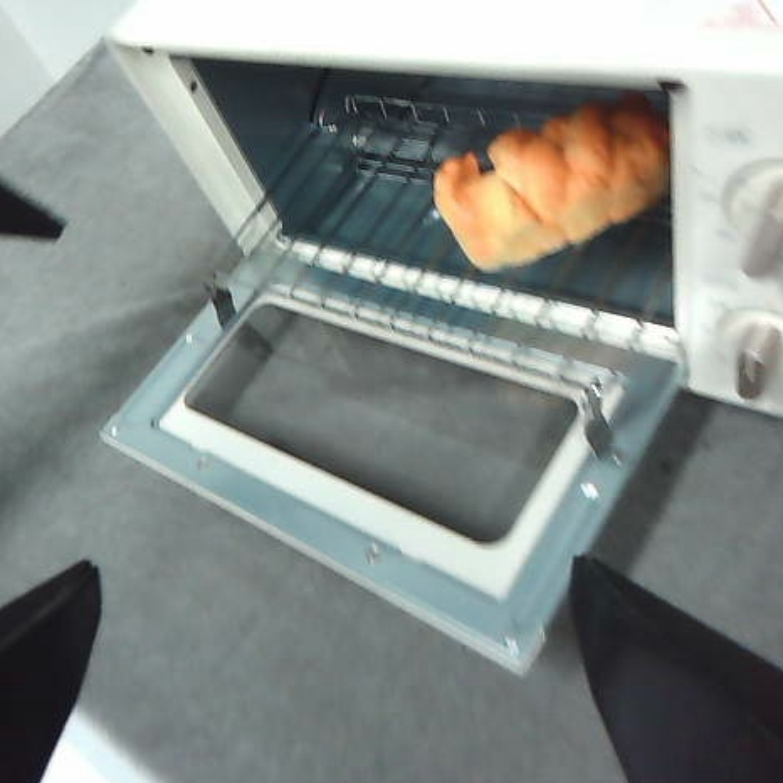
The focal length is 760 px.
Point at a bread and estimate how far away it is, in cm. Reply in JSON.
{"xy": [583, 175], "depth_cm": 33.4}
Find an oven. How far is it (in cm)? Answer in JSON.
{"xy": [430, 420], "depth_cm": 44.0}
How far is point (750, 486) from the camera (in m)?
0.355
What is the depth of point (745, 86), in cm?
22.3
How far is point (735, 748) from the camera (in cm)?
8.0
